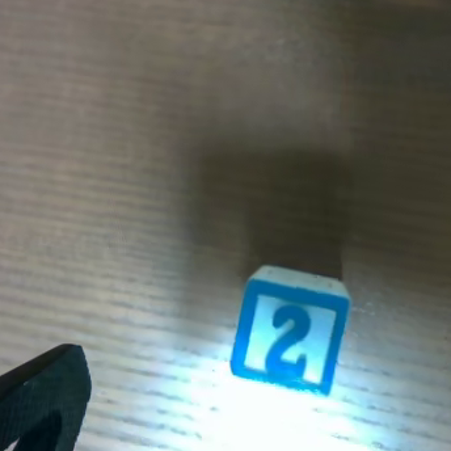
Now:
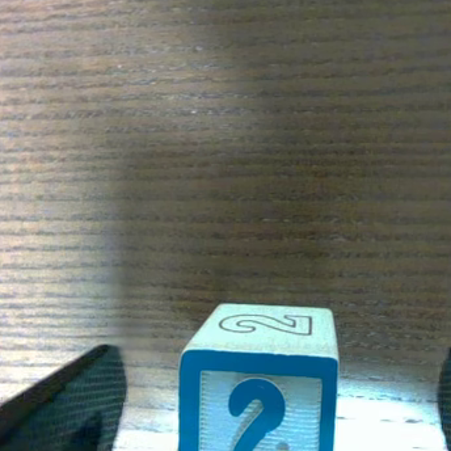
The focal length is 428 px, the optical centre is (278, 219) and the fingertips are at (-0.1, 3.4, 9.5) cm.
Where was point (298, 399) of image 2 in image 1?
[319, 323]
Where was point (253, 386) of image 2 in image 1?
[290, 309]
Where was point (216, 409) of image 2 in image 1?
[264, 322]
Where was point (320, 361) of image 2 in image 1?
[338, 299]
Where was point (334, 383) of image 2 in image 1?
[345, 317]
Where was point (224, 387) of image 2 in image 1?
[271, 308]
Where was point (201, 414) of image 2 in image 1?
[254, 324]
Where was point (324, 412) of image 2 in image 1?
[334, 334]
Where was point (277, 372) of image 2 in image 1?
[307, 303]
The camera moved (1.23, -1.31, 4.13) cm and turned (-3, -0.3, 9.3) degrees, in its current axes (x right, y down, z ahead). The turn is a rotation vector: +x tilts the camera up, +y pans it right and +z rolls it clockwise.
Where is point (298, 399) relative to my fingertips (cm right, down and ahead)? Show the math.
Same point in image 1: (319, 323)
Lens distortion: small
Corrected for the turn = (319, 323) rotated by (3, 0.3, -9.3) degrees = (335, 292)
Shift in y = 292 - 399 = -107 px
Pixels from centre = 292 - 219 = 73 px
Depth = (focal length * move down - pixels from centre * move ahead) / shift = (428 * (-1.31) - 73 * 4.13) / (-107) = (-560.68 - 301.49) / (-107) = -862.17 / (-107) = 8.1 cm
Right of the camera = (x - centre x) * depth / focal length = (298 - 278) * 8.1 / 428 = 0.4 cm
Down from the camera = (y - centre y) * depth / focal length = (399 - 219) * 8.1 / 428 = 3.4 cm
From the fingertips = (right, down, depth) - fingertips = (0.4, 3.4, 8.1) - (-0.1, 3.4, 9.5) = (0.5, 0.0, -1.4) cm
If I closed now, would that point be between the fingertips? yes
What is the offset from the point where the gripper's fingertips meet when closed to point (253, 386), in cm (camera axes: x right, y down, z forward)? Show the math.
Same point in image 1: (290, 309)
Lens distortion: small
Corrected for the turn = (290, 309) rotated by (3, 0.3, -9.3) degrees = (305, 283)
Shift in y = 283 - 386 = -103 px
Pixels from centre = 283 - 219 = 64 px
Depth = (focal length * move down - pixels from centre * move ahead) / shift = (428 * (-1.31) - 64 * 4.13) / (-103) = (-560.68 - 264.32) / (-103) = -825 / (-103) = 8.0 cm
Right of the camera = (x - centre x) * depth / focal length = (253 - 278) * 8.0 / 428 = -0.5 cm
Down from the camera = (y - centre y) * depth / focal length = (386 - 219) * 8.0 / 428 = 3.1 cm
From the fingertips = (right, down, depth) - fingertips = (-0.5, 3.1, 8.0) - (-0.1, 3.4, 9.5) = (-0.4, -0.3, -1.5) cm
If I closed now, would that point be between the fingertips? yes
